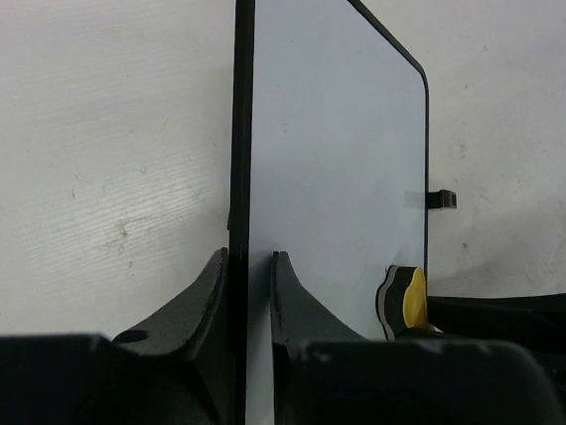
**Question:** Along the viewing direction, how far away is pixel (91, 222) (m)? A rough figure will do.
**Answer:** 0.27 m

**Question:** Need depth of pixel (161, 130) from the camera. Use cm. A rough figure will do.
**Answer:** 28 cm

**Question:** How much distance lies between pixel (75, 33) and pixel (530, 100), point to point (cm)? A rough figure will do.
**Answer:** 37 cm

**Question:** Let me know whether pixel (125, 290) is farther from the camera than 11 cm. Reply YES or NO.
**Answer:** YES

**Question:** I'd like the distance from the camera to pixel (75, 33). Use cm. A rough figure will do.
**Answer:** 27 cm

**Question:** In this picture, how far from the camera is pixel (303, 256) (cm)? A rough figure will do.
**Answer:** 17 cm

